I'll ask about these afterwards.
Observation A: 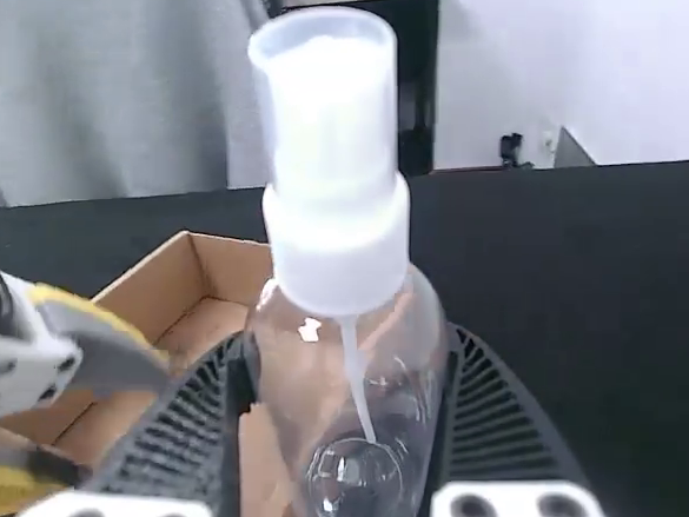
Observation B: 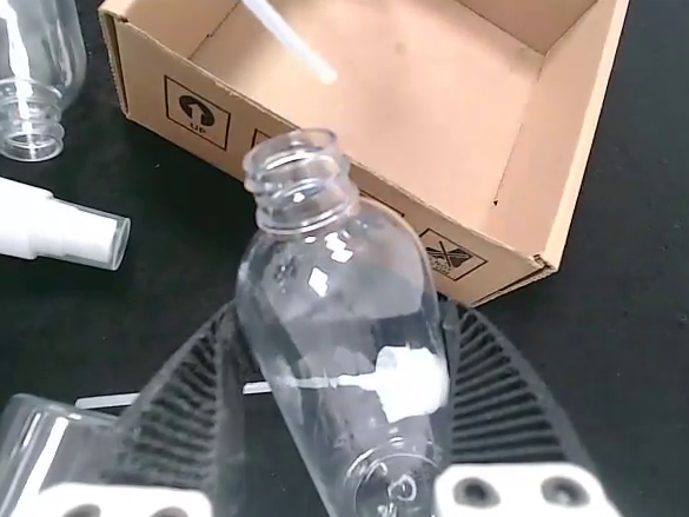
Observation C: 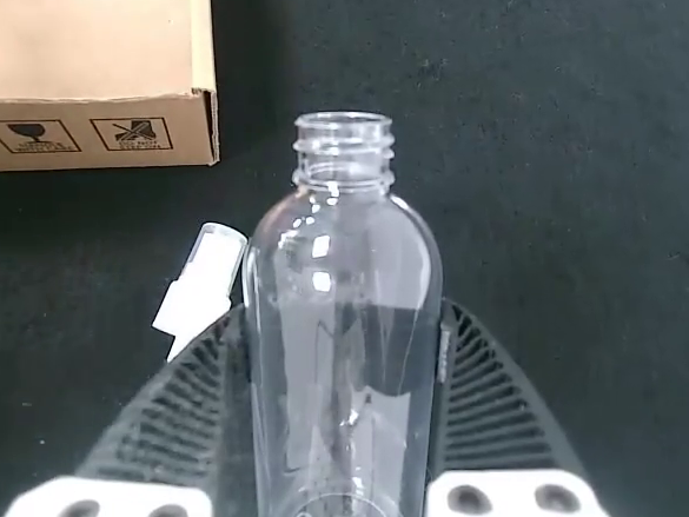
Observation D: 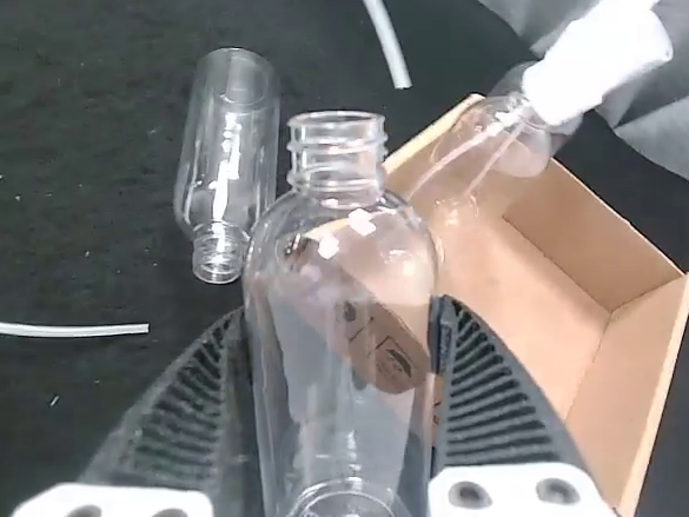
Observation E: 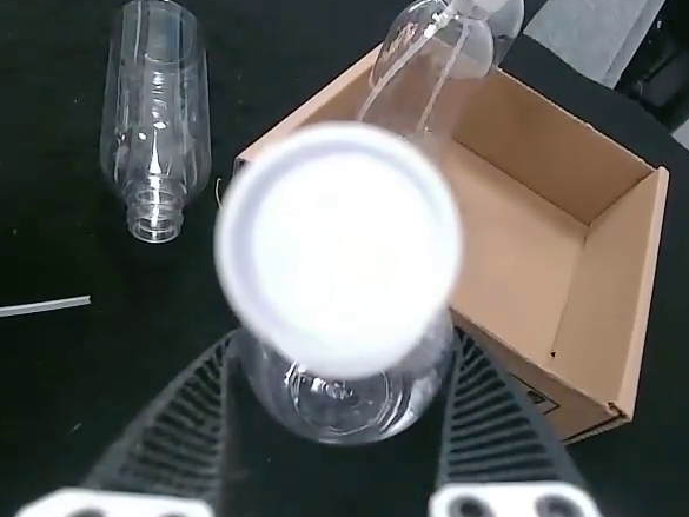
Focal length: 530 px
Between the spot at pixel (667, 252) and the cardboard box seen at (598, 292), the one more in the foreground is the cardboard box seen at (598, 292).
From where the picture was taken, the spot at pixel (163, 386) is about 7.2in away.
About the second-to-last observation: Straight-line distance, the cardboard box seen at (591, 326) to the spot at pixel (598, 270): 1.3in.
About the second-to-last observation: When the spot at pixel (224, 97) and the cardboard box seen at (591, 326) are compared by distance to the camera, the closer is the spot at pixel (224, 97).
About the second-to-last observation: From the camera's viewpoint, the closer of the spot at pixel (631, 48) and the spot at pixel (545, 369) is the spot at pixel (631, 48).
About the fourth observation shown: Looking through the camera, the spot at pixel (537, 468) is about 3.2in away.
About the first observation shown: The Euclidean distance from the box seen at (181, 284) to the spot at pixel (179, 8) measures 10.0in.
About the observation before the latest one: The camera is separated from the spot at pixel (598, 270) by 11.9in.
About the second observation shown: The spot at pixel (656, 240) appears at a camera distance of 9.8in.
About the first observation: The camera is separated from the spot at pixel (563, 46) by 41.4in.
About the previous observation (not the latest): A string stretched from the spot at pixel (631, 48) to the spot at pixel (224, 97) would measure 6.3in.
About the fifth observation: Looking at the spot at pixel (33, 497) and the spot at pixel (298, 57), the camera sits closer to the spot at pixel (33, 497).
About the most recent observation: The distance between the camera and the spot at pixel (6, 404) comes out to 6.6in.
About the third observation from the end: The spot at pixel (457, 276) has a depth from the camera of 8.6in.
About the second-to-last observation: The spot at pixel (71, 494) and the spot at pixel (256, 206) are 5.9in apart.
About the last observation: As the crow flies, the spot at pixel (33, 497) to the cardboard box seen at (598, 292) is 8.6in.
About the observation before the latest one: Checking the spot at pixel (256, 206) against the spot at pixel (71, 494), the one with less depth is the spot at pixel (71, 494).
